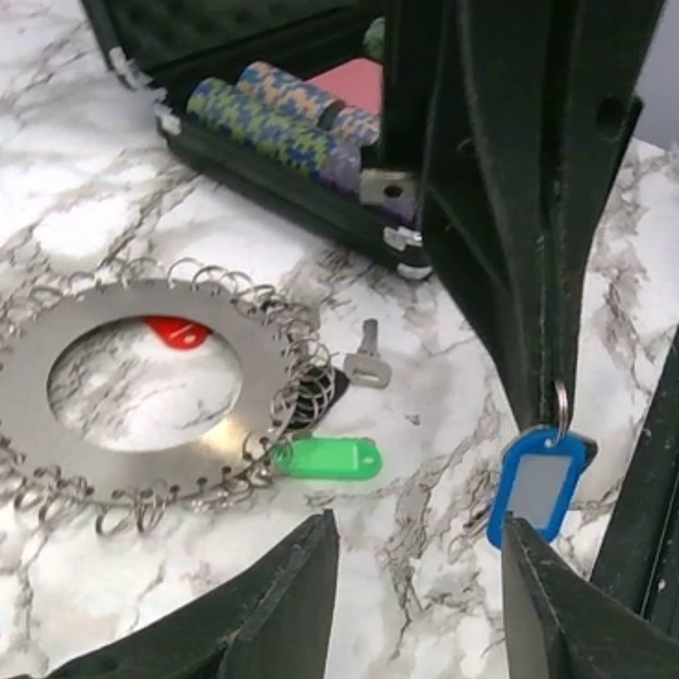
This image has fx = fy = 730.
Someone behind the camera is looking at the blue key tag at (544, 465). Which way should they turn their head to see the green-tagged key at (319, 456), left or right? Left.
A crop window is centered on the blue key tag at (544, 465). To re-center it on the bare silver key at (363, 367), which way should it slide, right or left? Left.
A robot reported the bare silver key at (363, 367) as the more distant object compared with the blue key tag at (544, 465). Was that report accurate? Yes.
